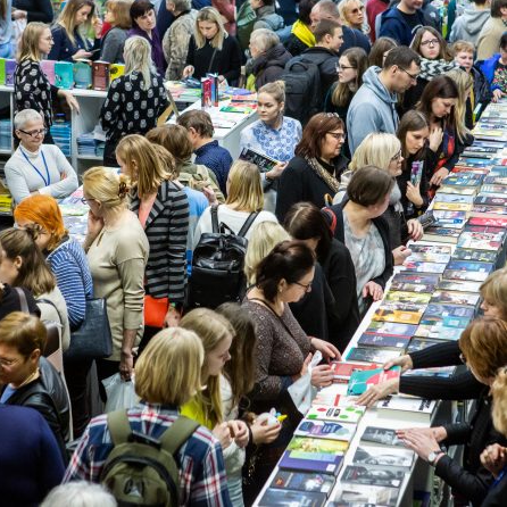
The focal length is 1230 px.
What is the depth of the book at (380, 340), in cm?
568.0
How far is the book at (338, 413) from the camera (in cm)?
498.0
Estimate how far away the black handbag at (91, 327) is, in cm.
561.3
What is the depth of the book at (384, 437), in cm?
475.0
